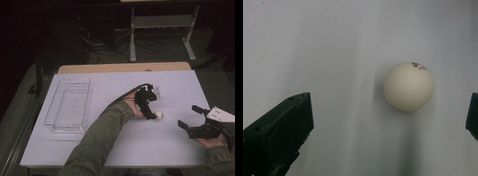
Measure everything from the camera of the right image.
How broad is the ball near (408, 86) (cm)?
My estimate is 3.8 cm.

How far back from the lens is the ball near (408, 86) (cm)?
That's 11.3 cm.

